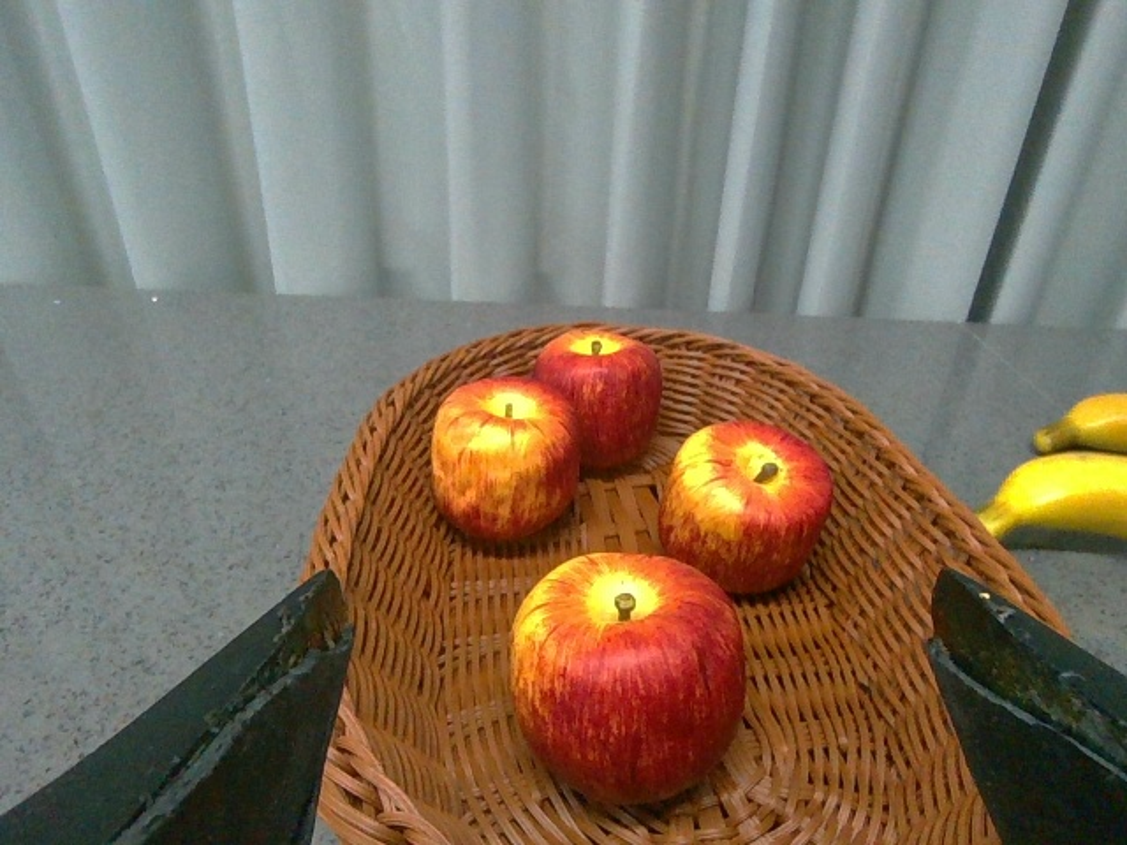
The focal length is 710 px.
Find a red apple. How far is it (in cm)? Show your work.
Position in the image: (604, 370)
Edges: (574, 329), (642, 451)
Apparent size = √((642 − 574)² + (451 − 329)²) = 140 px
Real size ≈ 7.4 cm
Depth = focal length × real size / apparent size = 710 × 7.4 / 140 = 37.5 cm
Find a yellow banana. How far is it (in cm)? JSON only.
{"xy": [1094, 423], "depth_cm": 43.5}
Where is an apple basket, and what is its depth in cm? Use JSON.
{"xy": [842, 756], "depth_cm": 23.4}
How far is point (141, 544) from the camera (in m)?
0.342
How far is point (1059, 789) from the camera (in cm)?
7.4
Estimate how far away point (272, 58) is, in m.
0.556
